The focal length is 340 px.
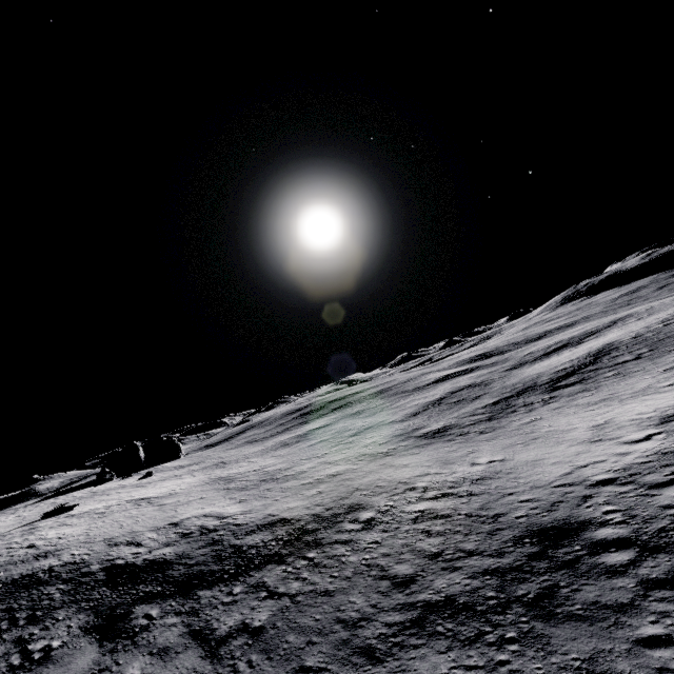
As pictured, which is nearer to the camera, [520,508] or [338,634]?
[338,634]

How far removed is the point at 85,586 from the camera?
2141cm

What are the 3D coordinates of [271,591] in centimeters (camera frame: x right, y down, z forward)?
(-328, 1268, 1680)

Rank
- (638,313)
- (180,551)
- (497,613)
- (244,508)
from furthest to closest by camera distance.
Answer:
1. (638,313)
2. (244,508)
3. (180,551)
4. (497,613)

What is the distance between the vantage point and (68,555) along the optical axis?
2561 centimetres

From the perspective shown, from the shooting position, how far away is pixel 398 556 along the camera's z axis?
16.1 metres

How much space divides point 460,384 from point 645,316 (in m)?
27.6

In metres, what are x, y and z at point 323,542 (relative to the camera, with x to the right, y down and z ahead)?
(-0.77, 12.07, 19.75)

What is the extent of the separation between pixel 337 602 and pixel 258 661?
11.7 ft

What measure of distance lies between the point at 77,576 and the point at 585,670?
2857 centimetres

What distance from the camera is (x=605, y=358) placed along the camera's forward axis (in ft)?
120

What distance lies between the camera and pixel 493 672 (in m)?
9.47

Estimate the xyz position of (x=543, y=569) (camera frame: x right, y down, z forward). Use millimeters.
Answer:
(7503, 8419, 12219)

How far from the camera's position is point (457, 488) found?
68.1ft

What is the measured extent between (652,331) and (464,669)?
44465 millimetres

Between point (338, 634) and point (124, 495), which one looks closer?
point (338, 634)

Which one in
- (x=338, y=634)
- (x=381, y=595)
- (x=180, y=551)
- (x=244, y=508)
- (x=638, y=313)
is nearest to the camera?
(x=338, y=634)

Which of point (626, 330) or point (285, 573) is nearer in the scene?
point (285, 573)

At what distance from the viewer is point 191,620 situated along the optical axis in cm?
1636

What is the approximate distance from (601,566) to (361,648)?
869 centimetres

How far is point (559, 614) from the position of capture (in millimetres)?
10305

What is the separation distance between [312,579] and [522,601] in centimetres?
971

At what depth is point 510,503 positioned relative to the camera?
55.9 feet
